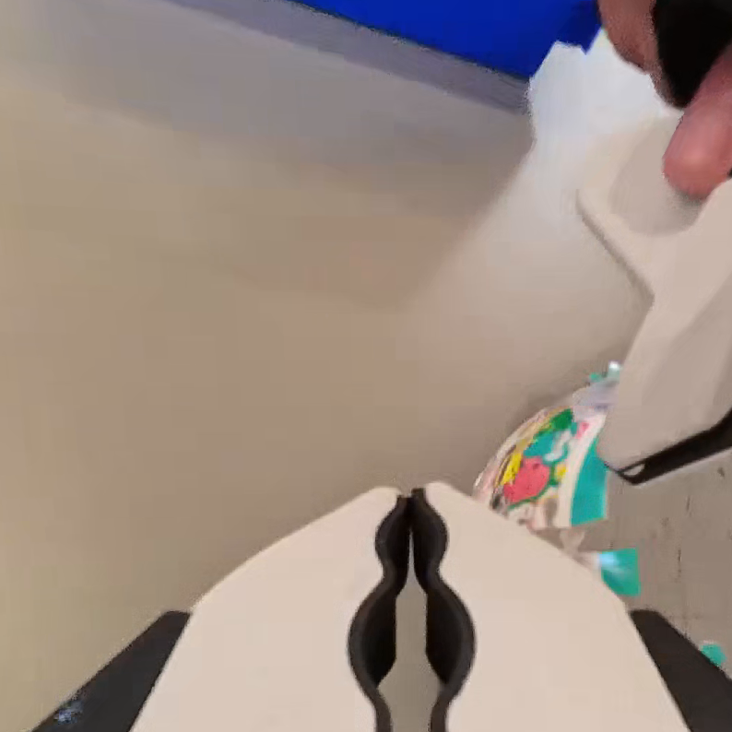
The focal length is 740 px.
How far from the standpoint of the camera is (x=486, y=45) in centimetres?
45.3

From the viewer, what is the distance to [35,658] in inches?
8.38

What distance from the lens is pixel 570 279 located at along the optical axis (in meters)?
0.382

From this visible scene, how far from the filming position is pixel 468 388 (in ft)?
1.056

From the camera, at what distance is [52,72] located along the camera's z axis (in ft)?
1.191

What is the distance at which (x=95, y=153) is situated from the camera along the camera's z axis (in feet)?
1.123

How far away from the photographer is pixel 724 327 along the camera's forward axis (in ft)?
0.430

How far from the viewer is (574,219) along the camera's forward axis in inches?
16.13

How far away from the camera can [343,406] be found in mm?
299
